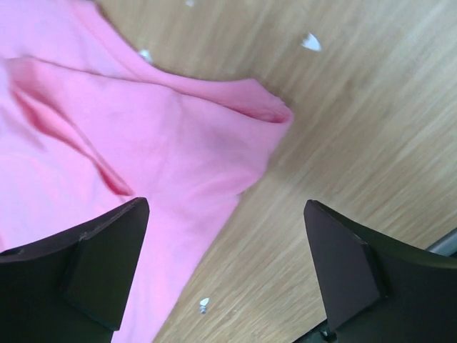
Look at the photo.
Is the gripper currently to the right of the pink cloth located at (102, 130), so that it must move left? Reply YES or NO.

YES

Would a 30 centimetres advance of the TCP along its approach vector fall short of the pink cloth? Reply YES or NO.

NO

